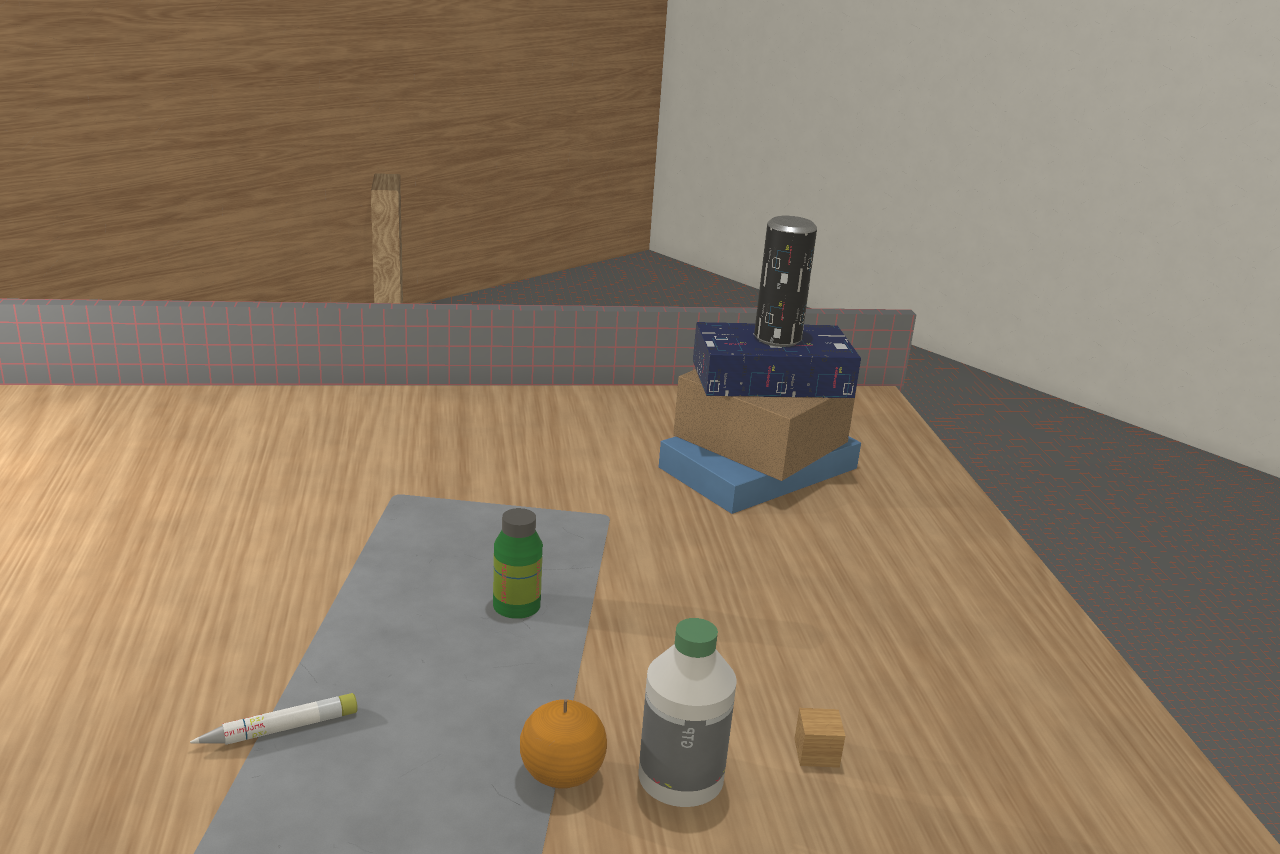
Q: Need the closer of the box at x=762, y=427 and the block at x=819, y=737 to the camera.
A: the block
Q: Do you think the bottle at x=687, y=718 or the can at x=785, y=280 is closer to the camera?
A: the bottle
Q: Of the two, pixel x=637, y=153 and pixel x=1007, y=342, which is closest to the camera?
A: pixel x=1007, y=342
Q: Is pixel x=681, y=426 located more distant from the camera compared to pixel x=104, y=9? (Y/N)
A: N
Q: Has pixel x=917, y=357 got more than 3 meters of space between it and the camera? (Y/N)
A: Y
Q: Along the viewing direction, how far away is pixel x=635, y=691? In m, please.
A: approx. 0.98 meters
